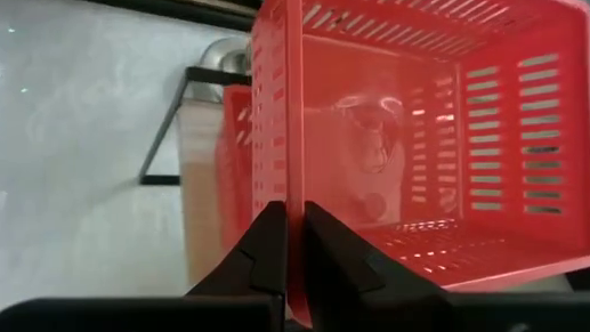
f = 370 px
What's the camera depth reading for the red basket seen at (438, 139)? 0.228 m
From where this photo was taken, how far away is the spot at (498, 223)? 0.220 m
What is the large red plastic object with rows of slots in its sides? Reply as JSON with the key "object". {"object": "basket"}
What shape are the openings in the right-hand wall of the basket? Narrow, elongated slots
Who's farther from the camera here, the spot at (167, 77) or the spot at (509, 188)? the spot at (167, 77)
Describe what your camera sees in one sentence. A black gripper is at the edge of a red plastic basket with slotted sides, with a pale surface and a few other items to the left.
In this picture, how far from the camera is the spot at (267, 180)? 0.125 m
